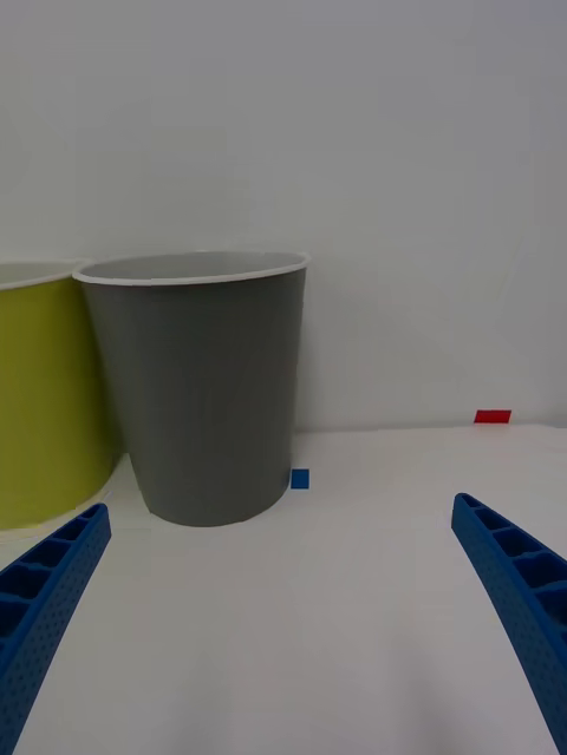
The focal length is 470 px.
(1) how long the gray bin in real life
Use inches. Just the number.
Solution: 11.2
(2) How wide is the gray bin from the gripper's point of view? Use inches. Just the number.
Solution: 6.5
